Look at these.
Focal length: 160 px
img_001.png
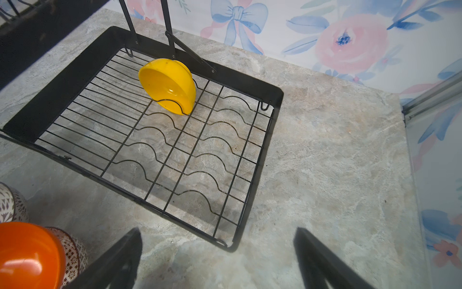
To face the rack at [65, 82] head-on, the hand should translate 30 centimeters left and 5 centimeters up.
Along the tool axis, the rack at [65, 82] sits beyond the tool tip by 28 centimeters.
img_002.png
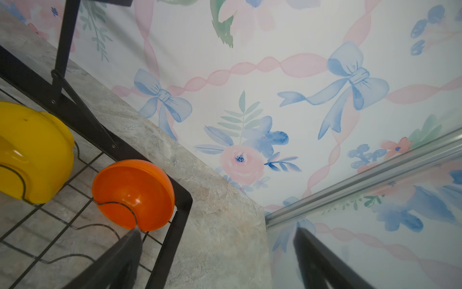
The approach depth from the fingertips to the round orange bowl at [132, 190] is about 13 centimeters.
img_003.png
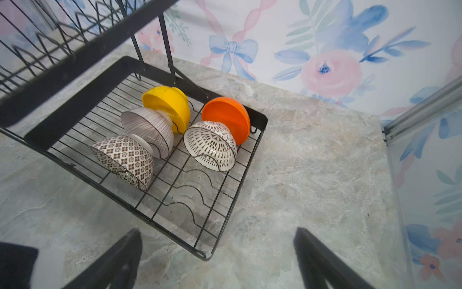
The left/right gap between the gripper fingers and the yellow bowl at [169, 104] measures 9 centimeters left.
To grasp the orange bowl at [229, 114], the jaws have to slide right.
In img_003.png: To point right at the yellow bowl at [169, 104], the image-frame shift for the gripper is up.
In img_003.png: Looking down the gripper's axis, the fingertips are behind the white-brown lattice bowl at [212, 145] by 26 centimeters.
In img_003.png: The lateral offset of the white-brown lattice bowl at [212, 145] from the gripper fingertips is 1 centimeter left.
